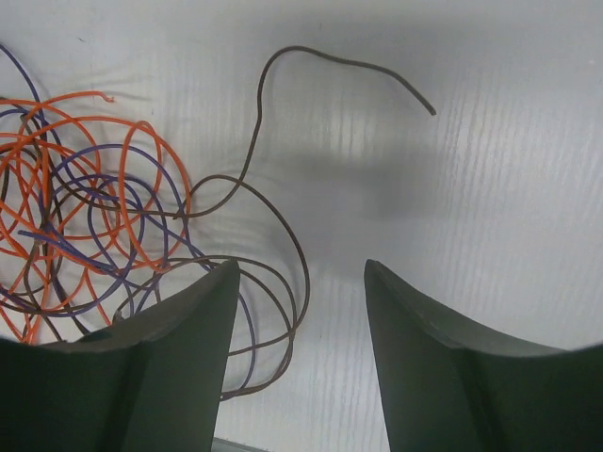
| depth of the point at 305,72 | 170 mm |
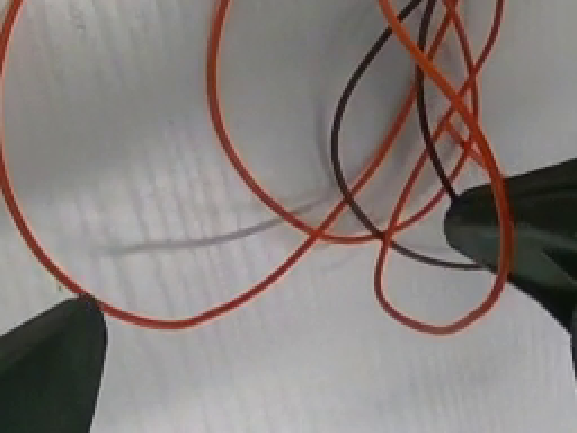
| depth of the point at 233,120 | 218 mm |
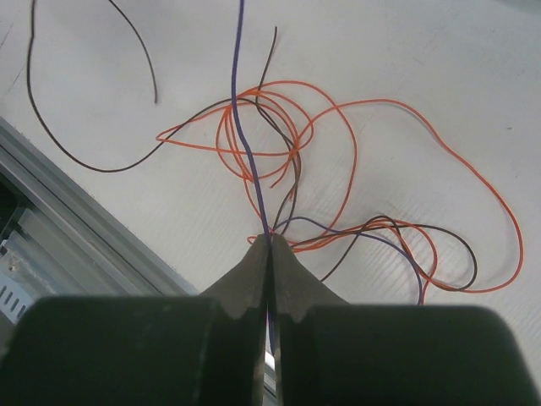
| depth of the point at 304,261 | 278 mm |
